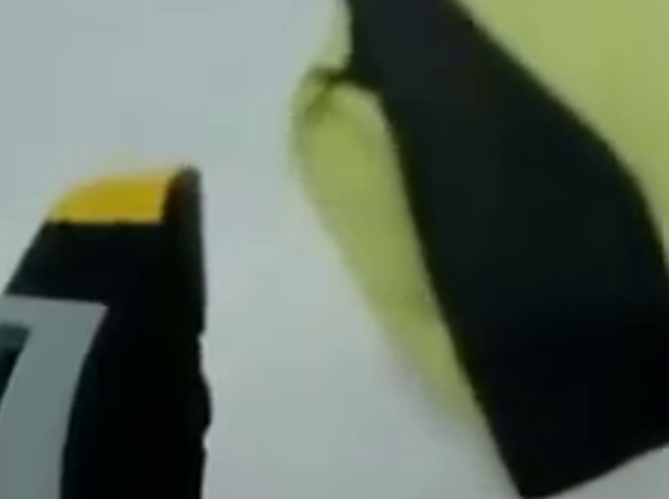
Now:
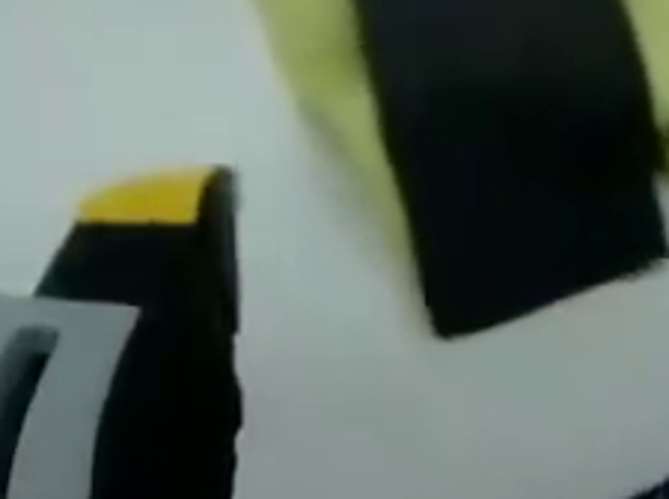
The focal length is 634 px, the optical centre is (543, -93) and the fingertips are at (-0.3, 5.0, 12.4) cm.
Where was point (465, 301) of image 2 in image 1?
[541, 471]
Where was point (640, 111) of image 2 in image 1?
out of view
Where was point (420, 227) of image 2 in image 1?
[496, 420]
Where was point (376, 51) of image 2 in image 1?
[441, 279]
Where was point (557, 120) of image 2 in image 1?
[601, 330]
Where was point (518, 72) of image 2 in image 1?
[564, 296]
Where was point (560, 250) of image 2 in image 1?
[616, 423]
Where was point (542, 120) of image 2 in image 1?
[588, 332]
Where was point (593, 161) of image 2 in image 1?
[639, 351]
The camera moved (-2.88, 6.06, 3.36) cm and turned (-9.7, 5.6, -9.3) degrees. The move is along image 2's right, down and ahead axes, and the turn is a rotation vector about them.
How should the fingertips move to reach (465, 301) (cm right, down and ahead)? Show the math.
In image 1: (541, 471)
Lens distortion: too large to triangulate
Depth ~ 16.9 cm
Right of the camera ~ -2.4 cm
Down from the camera ~ 12.3 cm
From the fingertips = (right, down, depth) - fingertips = (-2.4, 12.3, 16.9) - (-0.3, 5.0, 12.4) = (-2.1, 7.3, 4.5) cm
Between the fingers? no
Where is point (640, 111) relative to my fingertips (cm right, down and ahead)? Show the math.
In image 1: out of view, so can't triangulate
Depth ~ 21.1 cm
Right of the camera ~ 3.4 cm
Down from the camera ~ 7.1 cm
From the fingertips = (right, down, depth) - fingertips = (3.4, 7.1, 21.1) - (-0.3, 5.0, 12.4) = (3.7, 2.1, 8.7) cm
Between the fingers? no
